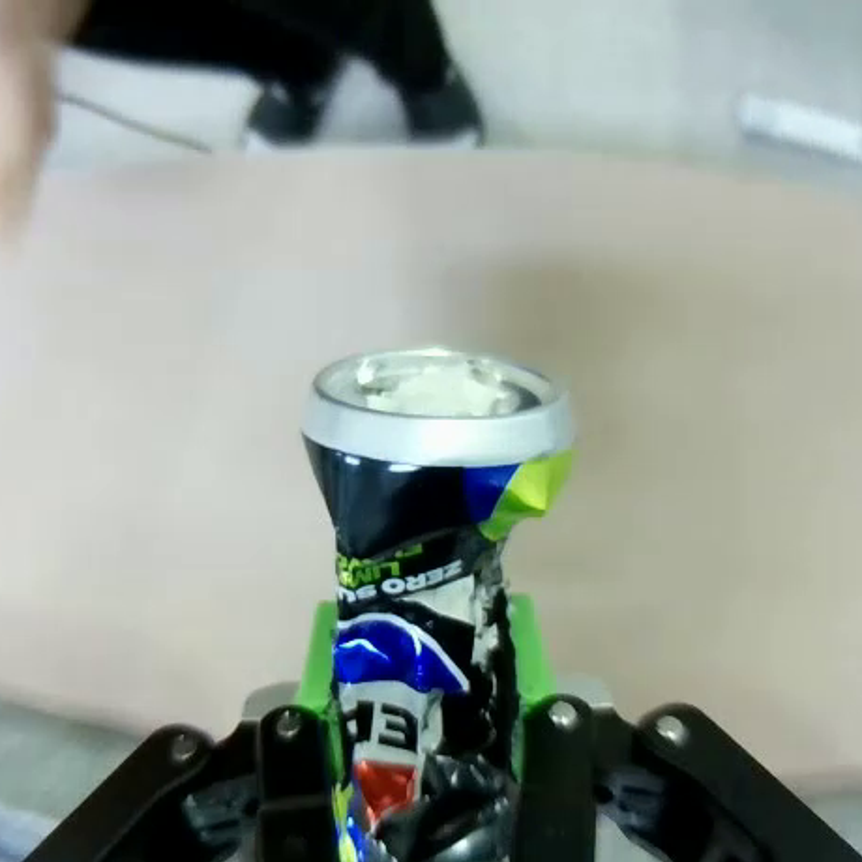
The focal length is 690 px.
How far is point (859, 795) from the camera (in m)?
0.258
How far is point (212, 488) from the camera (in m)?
0.273
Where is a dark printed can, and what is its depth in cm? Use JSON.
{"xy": [439, 448], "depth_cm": 10.5}
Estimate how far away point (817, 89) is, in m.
0.855
